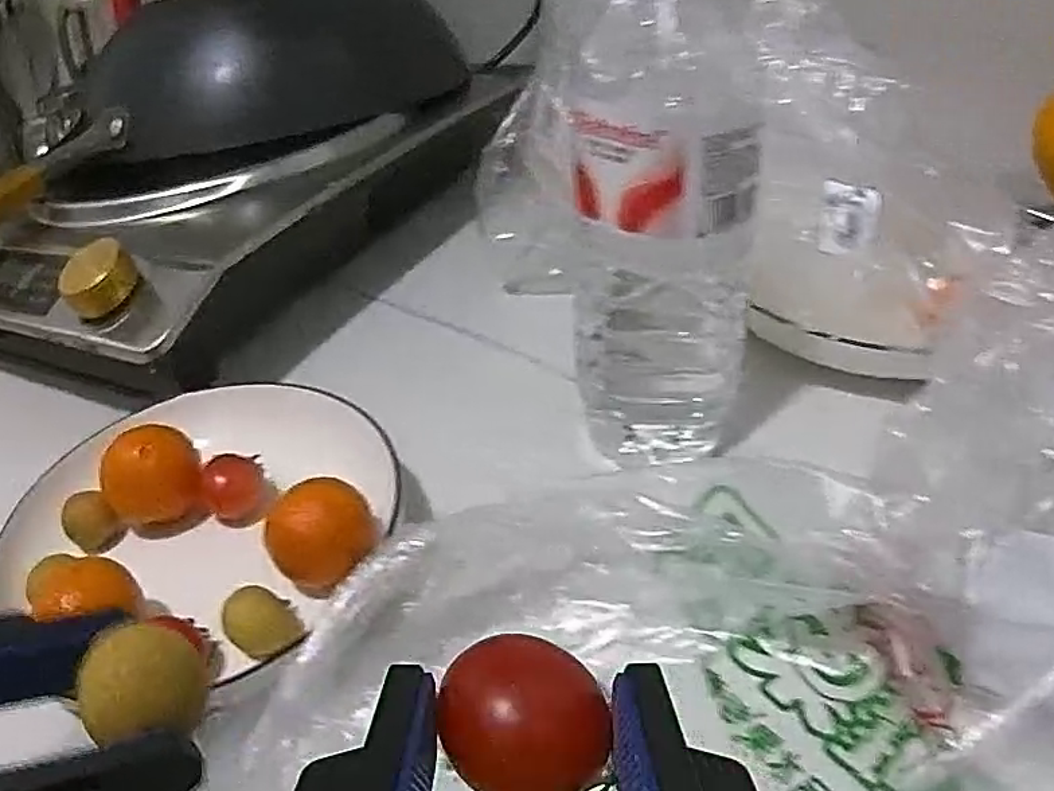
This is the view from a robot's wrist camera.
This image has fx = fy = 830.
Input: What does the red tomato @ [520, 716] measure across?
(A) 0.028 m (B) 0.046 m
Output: A
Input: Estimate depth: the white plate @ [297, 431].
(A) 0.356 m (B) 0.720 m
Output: A
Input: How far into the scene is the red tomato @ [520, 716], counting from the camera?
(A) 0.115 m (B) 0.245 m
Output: A
